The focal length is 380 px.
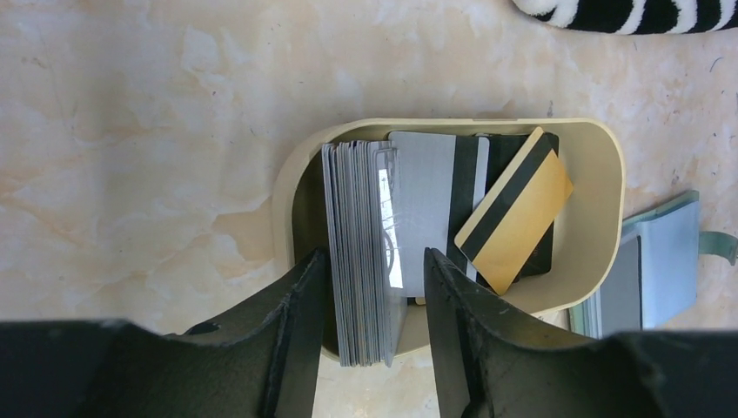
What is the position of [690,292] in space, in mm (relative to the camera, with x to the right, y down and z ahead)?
(272, 72, 320)

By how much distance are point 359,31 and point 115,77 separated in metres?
0.104

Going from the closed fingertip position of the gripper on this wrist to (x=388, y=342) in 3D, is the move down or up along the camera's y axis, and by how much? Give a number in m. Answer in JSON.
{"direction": "down", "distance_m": 0.033}

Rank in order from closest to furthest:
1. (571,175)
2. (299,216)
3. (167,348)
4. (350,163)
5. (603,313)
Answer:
1. (167,348)
2. (350,163)
3. (299,216)
4. (571,175)
5. (603,313)

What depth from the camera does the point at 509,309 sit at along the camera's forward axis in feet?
0.287

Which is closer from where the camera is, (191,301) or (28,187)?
(28,187)

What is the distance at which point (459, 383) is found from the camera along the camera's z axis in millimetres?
88

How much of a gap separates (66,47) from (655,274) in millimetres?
384

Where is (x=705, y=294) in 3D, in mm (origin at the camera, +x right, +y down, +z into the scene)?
(313, 81, 352)

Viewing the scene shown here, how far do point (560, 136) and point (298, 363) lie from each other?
0.195 m

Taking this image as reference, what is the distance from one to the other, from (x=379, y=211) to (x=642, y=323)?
0.279 meters

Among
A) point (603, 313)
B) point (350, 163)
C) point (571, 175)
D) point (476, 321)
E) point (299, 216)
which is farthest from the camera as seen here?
point (603, 313)

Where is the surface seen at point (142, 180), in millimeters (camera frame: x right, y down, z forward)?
(-94, -11, 151)

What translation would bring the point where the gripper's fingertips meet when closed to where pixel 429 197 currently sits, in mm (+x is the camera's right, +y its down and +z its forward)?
(28, -25, 42)

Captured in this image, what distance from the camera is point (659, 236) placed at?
0.288 meters

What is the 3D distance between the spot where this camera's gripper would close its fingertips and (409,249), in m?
0.048

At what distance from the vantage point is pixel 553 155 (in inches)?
8.59

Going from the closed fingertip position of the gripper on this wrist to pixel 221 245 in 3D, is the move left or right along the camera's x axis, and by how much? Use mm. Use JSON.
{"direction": "left", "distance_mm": 68}

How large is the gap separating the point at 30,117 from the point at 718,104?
453 millimetres

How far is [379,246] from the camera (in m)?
0.136

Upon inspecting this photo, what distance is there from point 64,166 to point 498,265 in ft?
0.668

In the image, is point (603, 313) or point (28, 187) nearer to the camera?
point (28, 187)

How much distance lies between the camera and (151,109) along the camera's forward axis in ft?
0.487

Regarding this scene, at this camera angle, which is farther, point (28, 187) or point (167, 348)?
point (28, 187)

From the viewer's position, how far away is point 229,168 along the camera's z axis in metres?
0.163

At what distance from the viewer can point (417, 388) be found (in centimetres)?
22.6

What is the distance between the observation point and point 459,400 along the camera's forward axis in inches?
3.47
